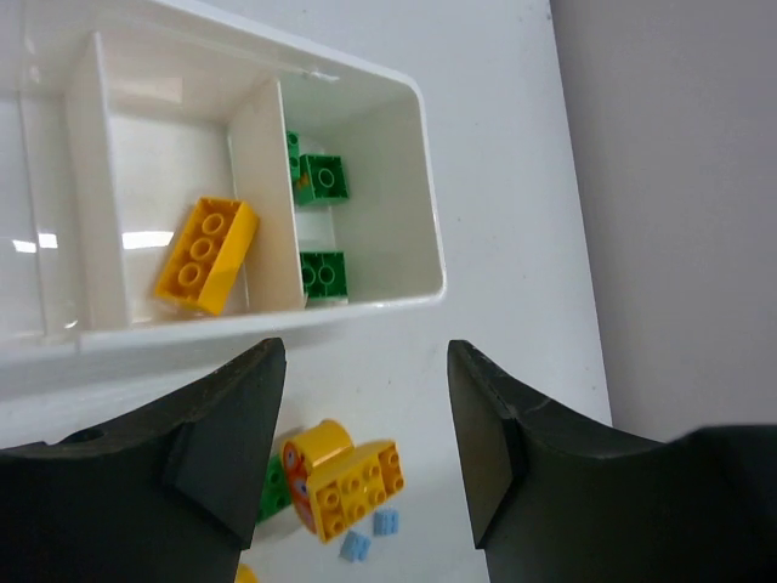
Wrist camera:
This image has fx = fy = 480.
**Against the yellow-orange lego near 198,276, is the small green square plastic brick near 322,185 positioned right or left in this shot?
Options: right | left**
right

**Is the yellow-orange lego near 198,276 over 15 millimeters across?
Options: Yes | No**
Yes

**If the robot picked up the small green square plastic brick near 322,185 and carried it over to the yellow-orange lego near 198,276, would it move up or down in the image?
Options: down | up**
down

